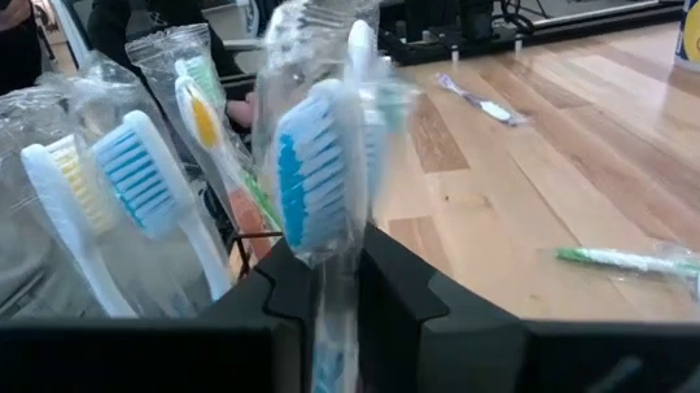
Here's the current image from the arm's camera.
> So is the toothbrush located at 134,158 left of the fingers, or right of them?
left
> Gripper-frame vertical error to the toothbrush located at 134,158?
up 2.1 cm
